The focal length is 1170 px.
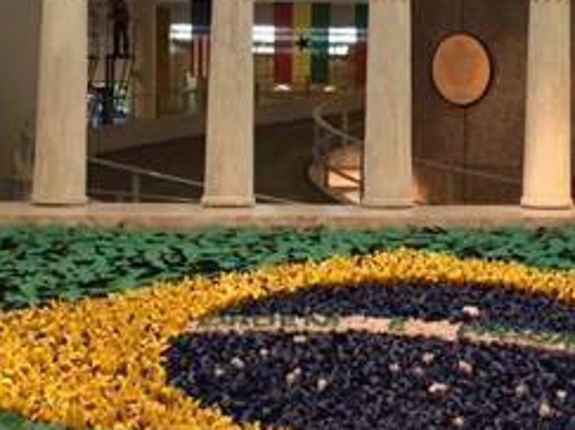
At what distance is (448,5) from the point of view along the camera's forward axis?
1672cm

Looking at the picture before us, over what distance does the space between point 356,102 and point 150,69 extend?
6694 mm

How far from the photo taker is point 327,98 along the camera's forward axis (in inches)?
1031

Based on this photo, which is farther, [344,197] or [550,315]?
[344,197]

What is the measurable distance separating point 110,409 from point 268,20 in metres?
23.7

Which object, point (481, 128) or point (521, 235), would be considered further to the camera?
point (481, 128)

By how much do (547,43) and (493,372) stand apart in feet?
14.4

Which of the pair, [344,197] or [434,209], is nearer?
[434,209]

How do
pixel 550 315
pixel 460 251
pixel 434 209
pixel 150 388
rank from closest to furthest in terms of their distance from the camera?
pixel 150 388, pixel 550 315, pixel 460 251, pixel 434 209

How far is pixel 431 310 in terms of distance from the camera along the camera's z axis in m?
7.82

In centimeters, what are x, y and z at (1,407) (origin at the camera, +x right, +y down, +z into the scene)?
(-141, 95, 609)

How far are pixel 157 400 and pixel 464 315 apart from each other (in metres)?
2.34

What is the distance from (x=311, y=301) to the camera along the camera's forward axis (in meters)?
8.08

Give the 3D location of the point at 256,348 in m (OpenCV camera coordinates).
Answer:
(-0.18, 0.81, 7.29)

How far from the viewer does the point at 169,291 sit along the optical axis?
8.11 m

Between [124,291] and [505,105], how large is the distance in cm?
934

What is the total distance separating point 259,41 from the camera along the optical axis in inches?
1151

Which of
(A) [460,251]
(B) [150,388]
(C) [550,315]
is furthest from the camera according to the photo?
(A) [460,251]

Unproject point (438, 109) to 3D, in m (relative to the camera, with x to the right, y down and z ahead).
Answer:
(2.22, -1.54, 17.00)

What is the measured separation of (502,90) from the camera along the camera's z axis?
16.4 meters

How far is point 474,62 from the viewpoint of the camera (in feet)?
53.7

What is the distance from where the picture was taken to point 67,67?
10301mm

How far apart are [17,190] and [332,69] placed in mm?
13369
